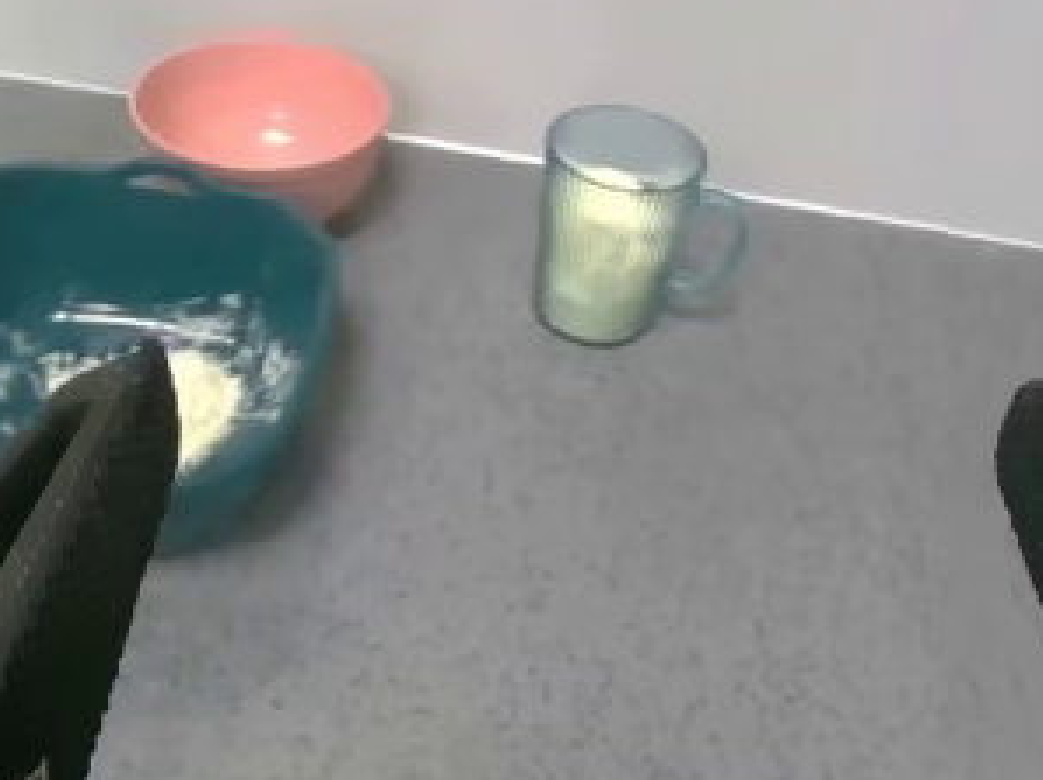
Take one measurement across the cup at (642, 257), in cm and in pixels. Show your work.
Actual span ~ 12.6 cm
Edges: (636, 337), (653, 114)
Span in pixels = sqrt((653 - 636)**2 + (337 - 114)**2) = 224 px
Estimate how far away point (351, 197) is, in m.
0.676
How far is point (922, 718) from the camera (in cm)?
50.0
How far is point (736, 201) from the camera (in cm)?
75.3
